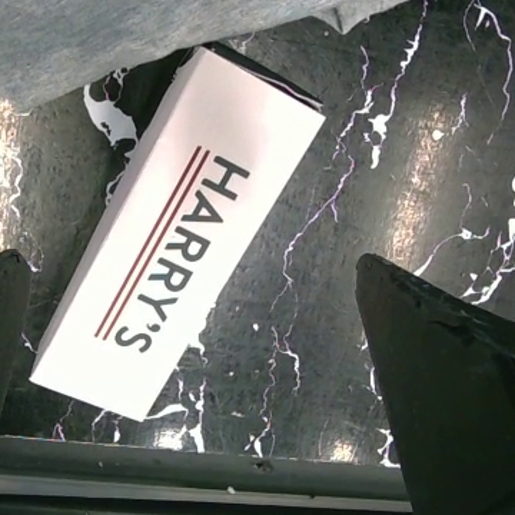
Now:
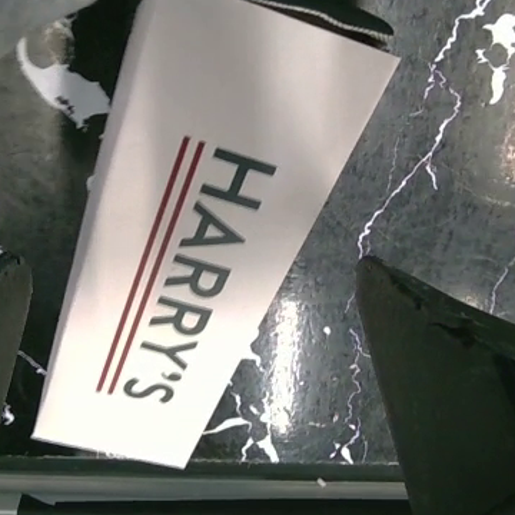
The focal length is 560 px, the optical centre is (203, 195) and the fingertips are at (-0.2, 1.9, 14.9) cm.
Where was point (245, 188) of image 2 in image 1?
[229, 184]
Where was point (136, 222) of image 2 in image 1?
[156, 199]
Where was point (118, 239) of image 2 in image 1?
[141, 210]
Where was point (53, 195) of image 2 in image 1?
[79, 193]
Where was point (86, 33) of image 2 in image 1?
[132, 83]
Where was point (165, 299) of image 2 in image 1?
[163, 260]
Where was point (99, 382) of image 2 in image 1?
[98, 328]
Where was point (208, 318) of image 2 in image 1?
[188, 278]
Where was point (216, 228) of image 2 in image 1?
[207, 210]
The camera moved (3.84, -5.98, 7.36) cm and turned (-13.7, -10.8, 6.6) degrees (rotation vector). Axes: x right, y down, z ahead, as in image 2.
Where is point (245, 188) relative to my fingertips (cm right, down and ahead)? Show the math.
Match in image 1: (229, 184)
Lens distortion: small
Corrected for the turn = (229, 184) rotated by (13.7, 10.8, -6.6) degrees = (331, 35)
Shift in y = 35 − 188 = -153 px
Pixels from centre = 35 − 195 = -160 px
Depth = (focal length × move down − pixels from centre × move ahead) ÷ shift = (560 × (-5.98) − (-160) × 7.36) ÷ (-153) = (-3348.8 − (-1177.6)) ÷ (-153) = -2171.2 ÷ (-153) = 14.2 cm
Right of the camera = (x − centre x) × depth ÷ focal length = (245 − 203) × 14.2 ÷ 560 = 1.1 cm
Down from the camera = (y − centre y) × depth ÷ focal length = (188 − 195) × 14.2 ÷ 560 = -0.2 cm
Offset = (right, down, depth) − fingertips = (1.1, -0.2, 14.2) − (-0.2, 1.9, 14.9) = (1.3, -2.1, -0.7) cm
Between the fingers? no
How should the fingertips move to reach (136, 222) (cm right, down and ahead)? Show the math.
Match in image 1: (156, 199)
Lens distortion: small
Corrected for the turn = (156, 199) rotated by (13.7, 10.8, -6.6) degrees = (255, 62)
Shift in y = 62 − 222 = -160 px
Pixels from centre = 62 − 195 = -133 px
Depth = (focal length × move down − pixels from centre × move ahead) ÷ shift = (560 × (-5.98) − (-133) × 7.36) ÷ (-160) = (-3348.8 − (-978.88)) ÷ (-160) = -2369.92 ÷ (-160) = 14.8 cm
Right of the camera = (x − centre x) × depth ÷ focal length = (136 − 203) × 14.8 ÷ 560 = -1.8 cm
Down from the camera = (y − centre y) × depth ÷ focal length = (222 − 195) × 14.8 ÷ 560 = 0.7 cm
Offset = (right, down, depth) − fingertips = (-1.8, 0.7, 14.8) − (-0.2, 1.9, 14.9) = (-1.6, -1.2, -0.1) cm
Between the fingers? maybe
